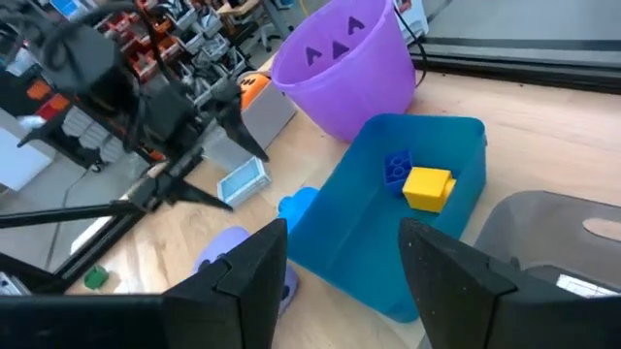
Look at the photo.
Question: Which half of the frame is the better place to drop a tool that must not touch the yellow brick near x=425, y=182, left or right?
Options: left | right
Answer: left

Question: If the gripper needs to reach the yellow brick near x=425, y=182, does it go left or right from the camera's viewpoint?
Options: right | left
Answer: right

